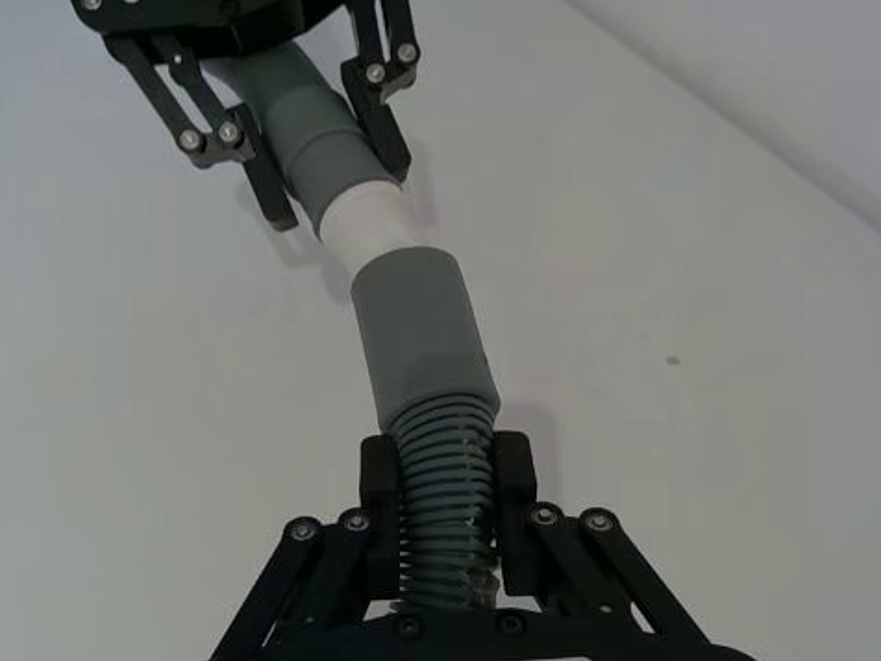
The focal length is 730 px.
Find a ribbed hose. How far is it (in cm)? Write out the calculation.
Pixel: (445, 434)
Edge pixels: (404, 501), (491, 501)
Size in pixels = 491 - 404 = 87 px
Real size ≈ 1.9 cm
Depth = focal length · real size / size in pixels = 730 · 1.9 / 87 = 15.9 cm
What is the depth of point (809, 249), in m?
0.338
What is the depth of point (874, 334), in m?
0.308
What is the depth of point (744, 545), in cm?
25.3
